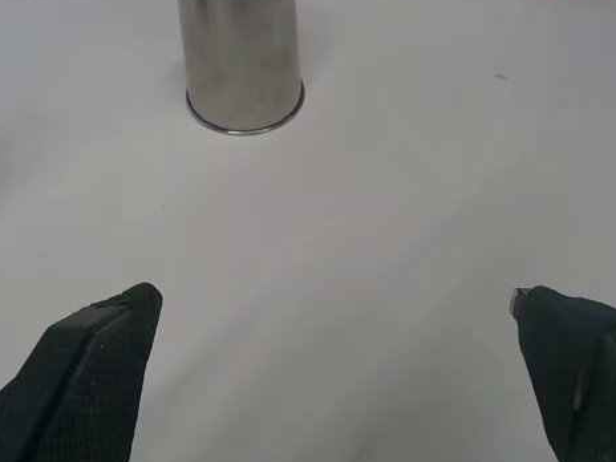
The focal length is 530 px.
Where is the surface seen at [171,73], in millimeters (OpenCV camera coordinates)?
(-72, -83, 279)

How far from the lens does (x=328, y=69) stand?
281 mm

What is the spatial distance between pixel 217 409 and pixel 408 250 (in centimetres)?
9.7

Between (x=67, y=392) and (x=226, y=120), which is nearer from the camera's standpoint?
(x=67, y=392)

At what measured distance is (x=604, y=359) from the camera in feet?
0.23

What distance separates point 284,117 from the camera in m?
0.26

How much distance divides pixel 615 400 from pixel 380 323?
0.404 feet

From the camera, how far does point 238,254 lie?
214mm

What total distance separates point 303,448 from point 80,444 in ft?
0.38

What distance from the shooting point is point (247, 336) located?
19.1 centimetres

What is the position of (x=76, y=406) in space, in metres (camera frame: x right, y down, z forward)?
(-0.029, 0.022, 0.064)

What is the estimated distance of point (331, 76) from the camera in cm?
27.8

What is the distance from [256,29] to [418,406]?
0.16m

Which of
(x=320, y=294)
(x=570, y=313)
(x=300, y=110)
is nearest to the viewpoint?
(x=570, y=313)

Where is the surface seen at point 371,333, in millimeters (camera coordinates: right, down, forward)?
(23, 37, 189)

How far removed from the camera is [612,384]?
70mm

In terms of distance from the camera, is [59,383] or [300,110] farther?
[300,110]

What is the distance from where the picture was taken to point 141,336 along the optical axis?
9.0 centimetres

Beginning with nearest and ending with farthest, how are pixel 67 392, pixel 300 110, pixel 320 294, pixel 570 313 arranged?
pixel 67 392 < pixel 570 313 < pixel 320 294 < pixel 300 110

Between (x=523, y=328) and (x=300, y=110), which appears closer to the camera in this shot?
(x=523, y=328)

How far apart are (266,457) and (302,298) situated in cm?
6.1

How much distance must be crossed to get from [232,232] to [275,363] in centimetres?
6.2

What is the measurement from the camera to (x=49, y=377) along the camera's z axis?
64 mm
